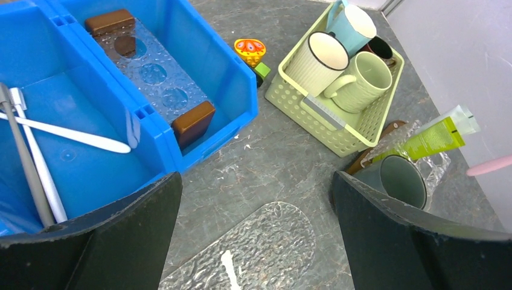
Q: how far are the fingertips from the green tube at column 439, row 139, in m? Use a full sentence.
The gap between the jaw tips and the green tube at column 439, row 139 is about 0.358 meters.

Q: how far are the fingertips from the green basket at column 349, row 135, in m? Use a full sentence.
The gap between the jaw tips and the green basket at column 349, row 135 is about 0.330 meters.

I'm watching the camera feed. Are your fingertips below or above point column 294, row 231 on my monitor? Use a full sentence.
In the 2D image, the fingertips are above point column 294, row 231.

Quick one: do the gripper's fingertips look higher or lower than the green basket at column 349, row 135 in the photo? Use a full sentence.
The gripper's fingertips are lower in the photo.

